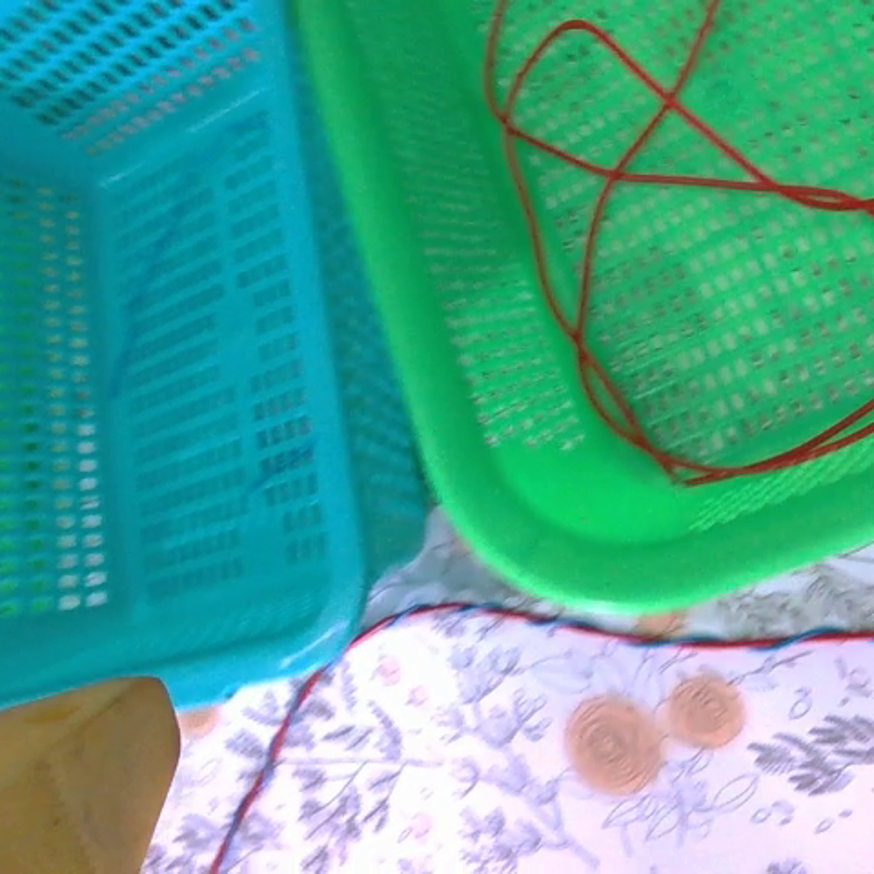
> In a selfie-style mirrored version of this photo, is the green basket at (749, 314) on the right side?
No.
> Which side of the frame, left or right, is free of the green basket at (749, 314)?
Left.
